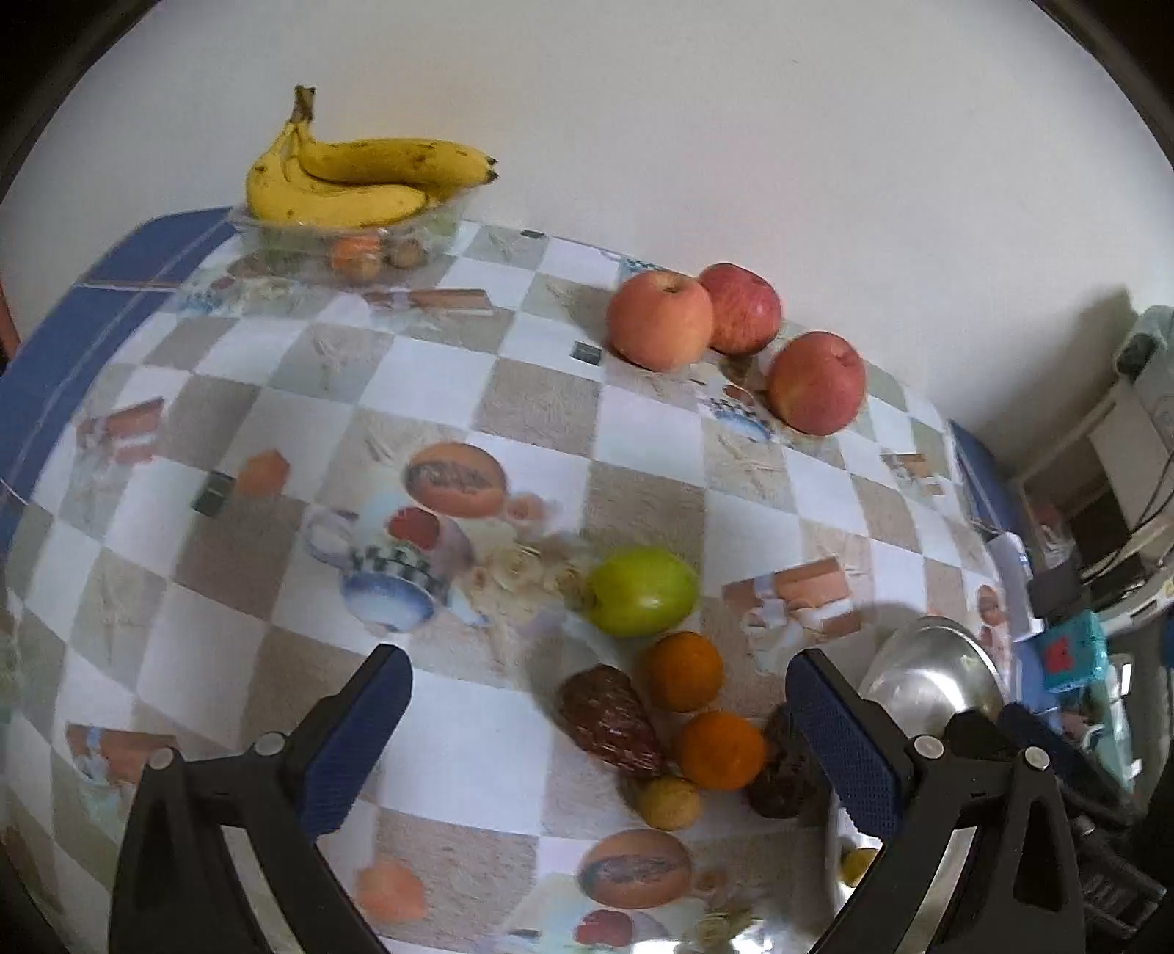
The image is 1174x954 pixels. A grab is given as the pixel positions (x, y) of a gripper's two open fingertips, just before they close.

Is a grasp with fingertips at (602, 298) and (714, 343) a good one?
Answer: Yes

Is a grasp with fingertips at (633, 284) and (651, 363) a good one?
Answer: Yes

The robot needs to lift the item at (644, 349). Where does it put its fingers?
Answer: [[598, 295], [718, 354]]

